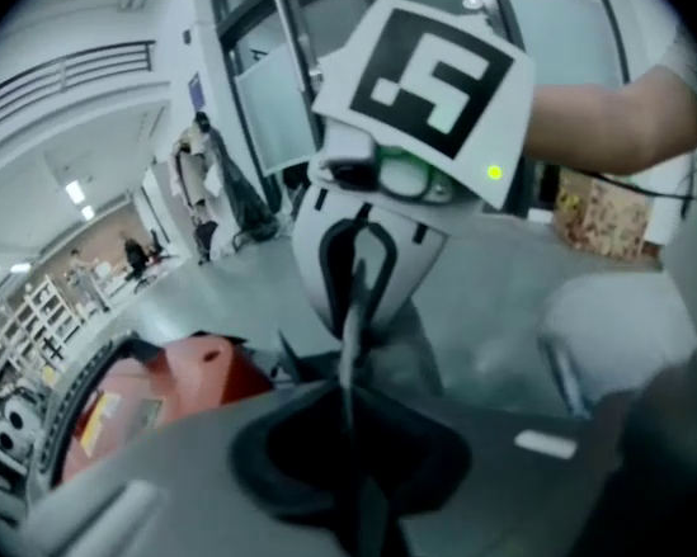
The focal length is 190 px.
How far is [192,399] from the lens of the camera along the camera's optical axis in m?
0.07

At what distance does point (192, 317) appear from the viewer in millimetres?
953

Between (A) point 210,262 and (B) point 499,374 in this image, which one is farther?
(A) point 210,262

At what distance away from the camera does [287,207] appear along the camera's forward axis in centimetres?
150.5

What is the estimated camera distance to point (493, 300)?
60.6 cm

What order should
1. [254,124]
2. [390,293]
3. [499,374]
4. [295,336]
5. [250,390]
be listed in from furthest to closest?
1. [254,124]
2. [295,336]
3. [499,374]
4. [390,293]
5. [250,390]

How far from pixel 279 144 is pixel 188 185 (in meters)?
1.09

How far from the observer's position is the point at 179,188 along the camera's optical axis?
1.66m

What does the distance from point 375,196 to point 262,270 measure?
1285 mm

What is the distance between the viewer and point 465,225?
0.322ft

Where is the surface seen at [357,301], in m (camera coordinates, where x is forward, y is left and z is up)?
(0.143, -0.007, -0.017)

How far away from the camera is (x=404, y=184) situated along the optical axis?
3.62 inches

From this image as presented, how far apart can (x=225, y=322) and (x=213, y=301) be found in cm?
32.9

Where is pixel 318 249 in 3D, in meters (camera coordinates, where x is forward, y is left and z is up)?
(0.130, 0.021, 0.020)

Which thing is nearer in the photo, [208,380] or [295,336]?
[208,380]

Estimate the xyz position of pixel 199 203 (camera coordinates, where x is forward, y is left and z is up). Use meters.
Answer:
(1.786, 1.694, 0.891)

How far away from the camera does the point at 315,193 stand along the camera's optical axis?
0.393 ft

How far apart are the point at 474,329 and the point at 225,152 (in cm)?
229.7

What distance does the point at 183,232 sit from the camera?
2.13m

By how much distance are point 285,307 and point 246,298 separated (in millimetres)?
308

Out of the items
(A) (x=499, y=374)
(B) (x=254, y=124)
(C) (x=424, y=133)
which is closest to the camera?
(C) (x=424, y=133)

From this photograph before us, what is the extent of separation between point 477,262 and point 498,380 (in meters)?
0.59

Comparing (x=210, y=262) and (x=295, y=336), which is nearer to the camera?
(x=295, y=336)
